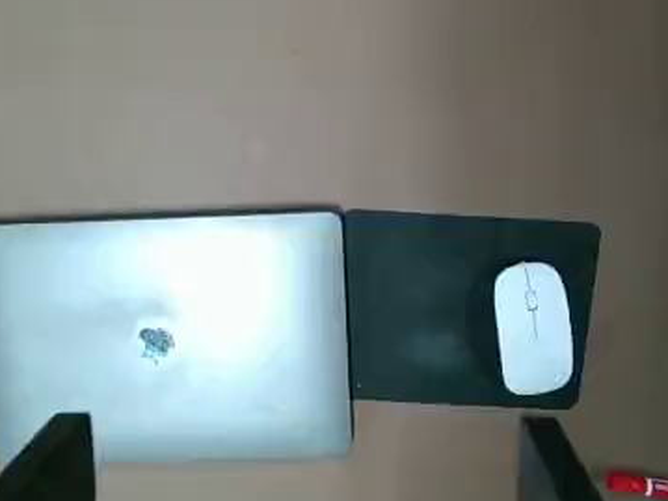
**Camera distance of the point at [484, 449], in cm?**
63.3 cm

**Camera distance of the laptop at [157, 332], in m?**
0.595 m

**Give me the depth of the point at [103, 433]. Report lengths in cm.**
62.1 cm

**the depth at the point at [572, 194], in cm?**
56.8 cm

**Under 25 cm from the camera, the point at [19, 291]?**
no

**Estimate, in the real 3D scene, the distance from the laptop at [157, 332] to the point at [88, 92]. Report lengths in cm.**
19.8 cm

